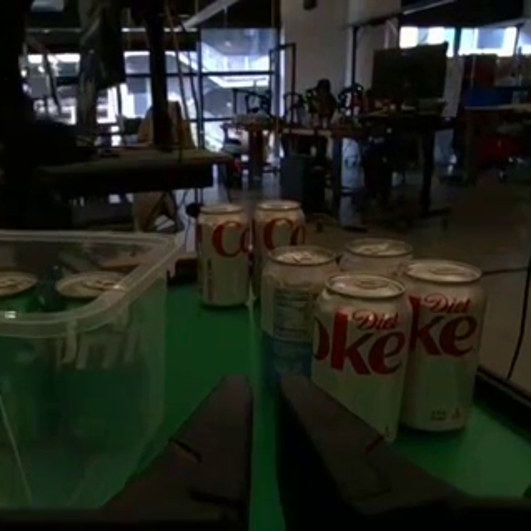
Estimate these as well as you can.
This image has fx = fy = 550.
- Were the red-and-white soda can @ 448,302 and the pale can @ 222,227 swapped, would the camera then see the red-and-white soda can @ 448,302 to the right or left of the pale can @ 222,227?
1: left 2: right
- 1
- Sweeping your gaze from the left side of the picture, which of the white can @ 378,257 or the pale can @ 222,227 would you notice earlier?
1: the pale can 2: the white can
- 1
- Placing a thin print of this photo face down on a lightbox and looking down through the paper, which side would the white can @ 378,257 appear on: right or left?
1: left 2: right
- 1
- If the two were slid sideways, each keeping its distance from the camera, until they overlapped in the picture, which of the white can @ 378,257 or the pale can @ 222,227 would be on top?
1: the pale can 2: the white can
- 2
